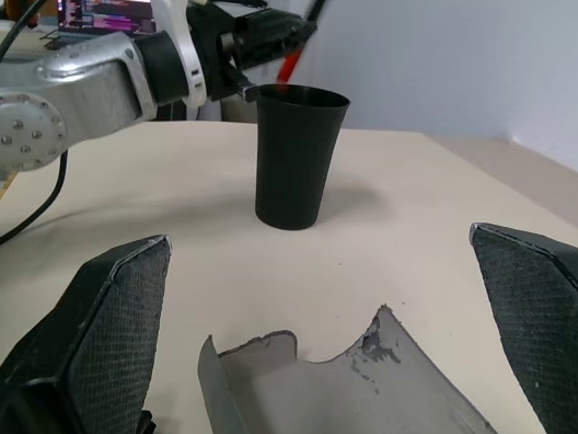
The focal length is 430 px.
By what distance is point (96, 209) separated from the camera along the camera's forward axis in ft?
1.250

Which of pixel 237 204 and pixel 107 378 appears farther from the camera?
pixel 237 204

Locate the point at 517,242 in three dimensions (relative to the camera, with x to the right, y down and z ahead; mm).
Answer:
(44, 5, 85)

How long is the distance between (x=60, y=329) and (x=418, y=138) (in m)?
0.750

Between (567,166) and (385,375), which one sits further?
(567,166)

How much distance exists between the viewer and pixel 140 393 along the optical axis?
7.7cm

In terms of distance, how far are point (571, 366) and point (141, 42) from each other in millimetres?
301

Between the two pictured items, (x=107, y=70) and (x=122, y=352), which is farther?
(x=107, y=70)

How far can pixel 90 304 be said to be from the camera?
0.064 m

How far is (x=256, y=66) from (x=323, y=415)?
0.242 meters

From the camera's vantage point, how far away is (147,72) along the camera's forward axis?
0.290 metres

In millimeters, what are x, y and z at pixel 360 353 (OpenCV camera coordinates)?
(43, 82, 261)

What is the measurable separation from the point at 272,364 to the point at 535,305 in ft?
0.612

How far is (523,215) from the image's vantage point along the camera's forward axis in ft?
1.660

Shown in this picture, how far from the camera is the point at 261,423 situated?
215 millimetres

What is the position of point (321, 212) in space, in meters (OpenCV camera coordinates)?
(0.033, -0.005, 0.440)

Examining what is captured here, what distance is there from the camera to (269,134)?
0.348 metres

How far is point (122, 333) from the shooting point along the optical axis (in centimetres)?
7.1

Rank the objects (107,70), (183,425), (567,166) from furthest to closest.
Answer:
(567,166) > (107,70) > (183,425)

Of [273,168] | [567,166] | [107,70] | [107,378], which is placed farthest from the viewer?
[567,166]

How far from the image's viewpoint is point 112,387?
0.217ft

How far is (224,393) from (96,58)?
21.8cm

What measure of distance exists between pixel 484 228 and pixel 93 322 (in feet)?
0.269
